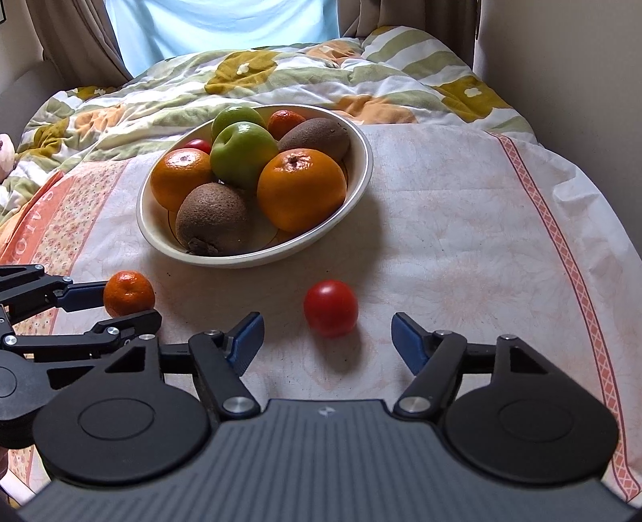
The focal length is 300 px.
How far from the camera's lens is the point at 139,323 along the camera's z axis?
147 mm

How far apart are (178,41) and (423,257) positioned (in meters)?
1.613

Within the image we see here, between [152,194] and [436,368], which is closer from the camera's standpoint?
[436,368]

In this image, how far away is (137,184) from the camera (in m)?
0.285

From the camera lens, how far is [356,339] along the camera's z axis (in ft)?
0.572

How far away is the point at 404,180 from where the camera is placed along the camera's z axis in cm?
25.4

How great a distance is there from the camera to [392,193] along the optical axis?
24.5 centimetres

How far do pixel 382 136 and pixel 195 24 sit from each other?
142.7cm

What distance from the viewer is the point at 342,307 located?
16.4cm

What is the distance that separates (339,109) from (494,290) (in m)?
0.622

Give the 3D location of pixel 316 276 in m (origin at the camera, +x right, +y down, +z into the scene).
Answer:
(-0.006, 0.019, 0.203)

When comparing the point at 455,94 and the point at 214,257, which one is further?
the point at 455,94

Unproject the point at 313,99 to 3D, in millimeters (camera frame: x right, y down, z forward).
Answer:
(-30, -373, 686)

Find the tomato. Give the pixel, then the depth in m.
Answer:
(330, 307), 0.164 m

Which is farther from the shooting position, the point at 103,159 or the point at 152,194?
the point at 103,159

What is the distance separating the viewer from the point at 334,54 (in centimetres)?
89.4

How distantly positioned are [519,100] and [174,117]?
1143 millimetres

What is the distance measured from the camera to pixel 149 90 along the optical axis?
881 mm
